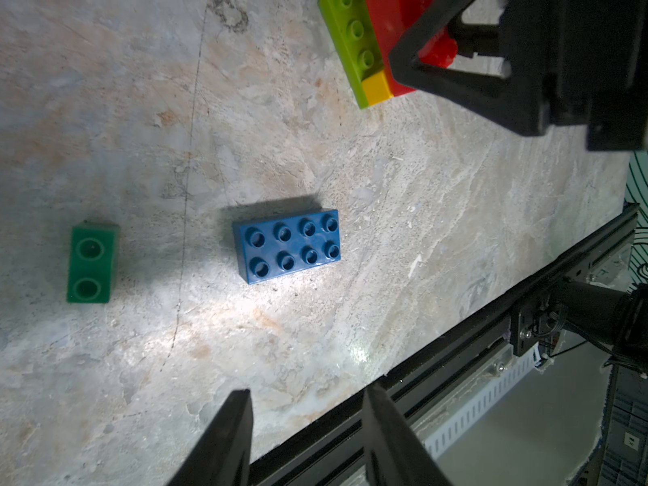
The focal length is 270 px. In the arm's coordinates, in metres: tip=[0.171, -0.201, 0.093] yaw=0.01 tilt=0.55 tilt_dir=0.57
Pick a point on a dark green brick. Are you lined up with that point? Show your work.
Dark green brick: pixel (93, 238)
Where the gripper would land: (241, 309)
Gap right in the image ≈ -0.064 m
Gap up in the image ≈ 0.051 m
Image right, in the arm's axes = (cos(yaw), sin(yaw)) = (cos(0.01), sin(0.01)) = (1.000, 0.010)
Image up, in the arm's axes = (-sin(yaw), cos(yaw)) = (-0.010, 1.000)
Move = gap right × image right + gap up × image up = -0.064 × (1.000, 0.010) + 0.051 × (-0.010, 1.000) = (-0.065, 0.050) m
Target = tip + move = (0.171, -0.201) + (-0.065, 0.050) = (0.106, -0.151) m
Distance to move = √((-0.065)² + 0.050²) = 0.082 m
Lined up (within 0.02 m)? 0.082 ≥ 0.02, so no
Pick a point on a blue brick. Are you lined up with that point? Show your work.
Blue brick: pixel (290, 244)
Where the gripper would land: (241, 309)
Gap right in the image ≈ 0.026 m
Gap up in the image ≈ 0.040 m
Image right, in the arm's axes = (cos(yaw), sin(yaw)) = (cos(0.01), sin(0.01)) = (1.000, 0.010)
Image up, in the arm's axes = (-sin(yaw), cos(yaw)) = (-0.010, 1.000)
Move = gap right × image right + gap up × image up = 0.026 × (1.000, 0.010) + 0.040 × (-0.010, 1.000) = (0.026, 0.040) m
Target = tip + move = (0.171, -0.201) + (0.026, 0.040) = (0.197, -0.161) m
Distance to move = √(0.026² + 0.040²) = 0.048 m
Lined up (within 0.02 m)? 0.048 ≥ 0.02, so no
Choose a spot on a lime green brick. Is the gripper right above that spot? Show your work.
Lime green brick: pixel (347, 17)
Where the gripper would land: (241, 309)
Gap right in the image ≈ 0.068 m
Gap up in the image ≈ 0.162 m
Image right, in the arm's axes = (cos(yaw), sin(yaw)) = (cos(0.01), sin(0.01)) = (1.000, 0.010)
Image up, in the arm's axes = (-sin(yaw), cos(yaw)) = (-0.010, 1.000)
Move = gap right × image right + gap up × image up = 0.068 × (1.000, 0.010) + 0.162 × (-0.010, 1.000) = (0.066, 0.163) m
Target = tip + move = (0.171, -0.201) + (0.066, 0.163) = (0.237, -0.038) m
Distance to move = √(0.066² + 0.163²) = 0.176 m
Lined up (within 0.02 m)? 0.176 ≥ 0.02, so no
